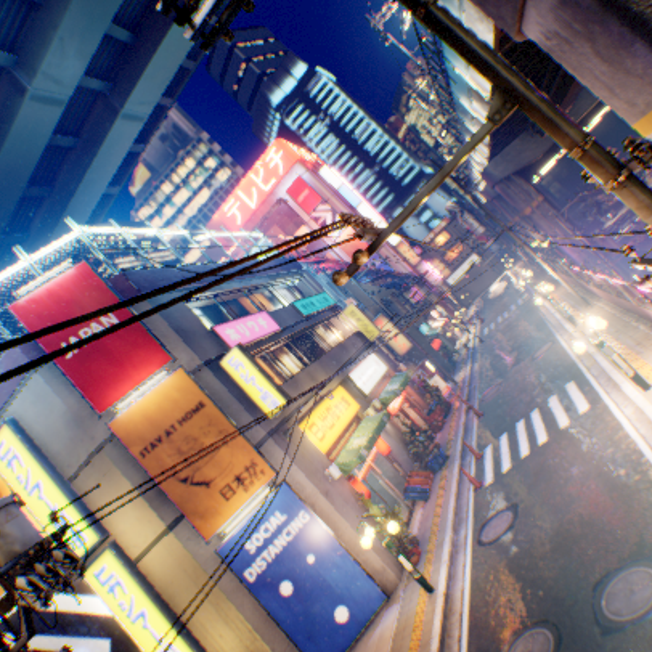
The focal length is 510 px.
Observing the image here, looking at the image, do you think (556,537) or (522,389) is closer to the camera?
(556,537)

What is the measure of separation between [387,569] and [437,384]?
17130 millimetres

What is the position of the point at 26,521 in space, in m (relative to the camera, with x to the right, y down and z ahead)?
(-4.70, 3.05, 7.96)

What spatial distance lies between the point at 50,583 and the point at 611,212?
43.0 metres

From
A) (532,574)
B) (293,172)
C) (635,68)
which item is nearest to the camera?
(635,68)

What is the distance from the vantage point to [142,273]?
1725 centimetres

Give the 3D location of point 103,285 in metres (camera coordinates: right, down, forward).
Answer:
(-7.02, -1.30, 15.91)

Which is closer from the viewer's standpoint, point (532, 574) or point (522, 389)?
point (532, 574)

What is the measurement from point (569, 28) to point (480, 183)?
1871 inches

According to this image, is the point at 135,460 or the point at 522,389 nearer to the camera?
the point at 135,460

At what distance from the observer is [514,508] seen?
1400 centimetres

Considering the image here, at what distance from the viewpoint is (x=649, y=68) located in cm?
751

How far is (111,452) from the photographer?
47.3ft

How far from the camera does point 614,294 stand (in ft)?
57.4

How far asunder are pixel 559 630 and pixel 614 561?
1.56m

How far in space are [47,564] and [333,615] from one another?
31.4 feet

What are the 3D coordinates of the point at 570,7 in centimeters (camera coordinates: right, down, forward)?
(367, -481, 776)

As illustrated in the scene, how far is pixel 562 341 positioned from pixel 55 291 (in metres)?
20.7

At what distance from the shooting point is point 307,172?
6415cm

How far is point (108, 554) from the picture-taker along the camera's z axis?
571 inches

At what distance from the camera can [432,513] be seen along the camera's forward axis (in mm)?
17843

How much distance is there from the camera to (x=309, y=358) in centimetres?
2393

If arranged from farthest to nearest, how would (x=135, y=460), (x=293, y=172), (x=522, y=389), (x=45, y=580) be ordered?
(x=293, y=172), (x=522, y=389), (x=135, y=460), (x=45, y=580)
